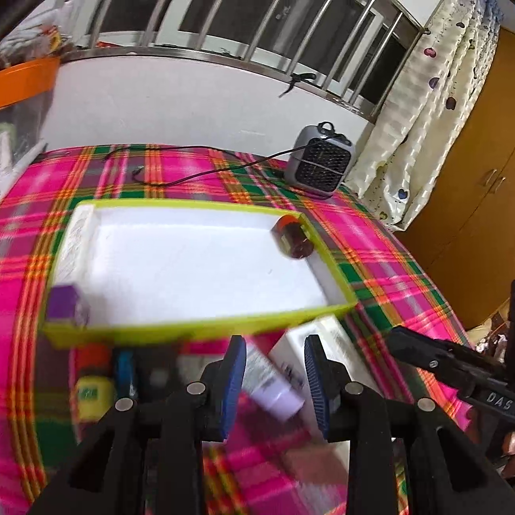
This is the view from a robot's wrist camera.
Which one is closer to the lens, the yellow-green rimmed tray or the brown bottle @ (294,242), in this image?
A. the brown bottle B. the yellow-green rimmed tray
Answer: B
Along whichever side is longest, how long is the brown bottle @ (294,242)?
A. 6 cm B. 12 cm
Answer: A
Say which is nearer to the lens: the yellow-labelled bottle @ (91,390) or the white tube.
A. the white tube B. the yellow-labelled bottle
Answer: B
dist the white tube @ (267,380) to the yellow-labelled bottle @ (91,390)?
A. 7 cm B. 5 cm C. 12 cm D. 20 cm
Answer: C
